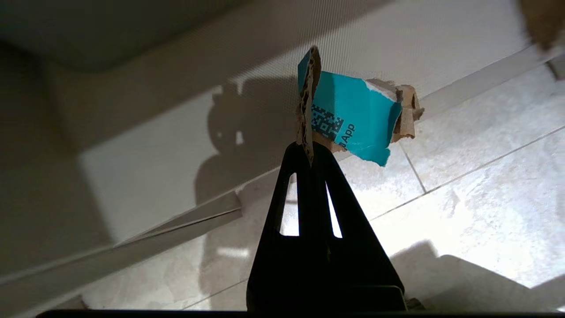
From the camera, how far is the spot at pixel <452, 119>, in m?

0.636 m

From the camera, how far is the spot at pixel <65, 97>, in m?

0.200 m

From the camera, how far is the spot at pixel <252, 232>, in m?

0.615 m

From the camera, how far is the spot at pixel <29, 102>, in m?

0.188 m

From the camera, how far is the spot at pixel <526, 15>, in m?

0.210 m

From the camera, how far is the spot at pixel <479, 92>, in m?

0.638 m

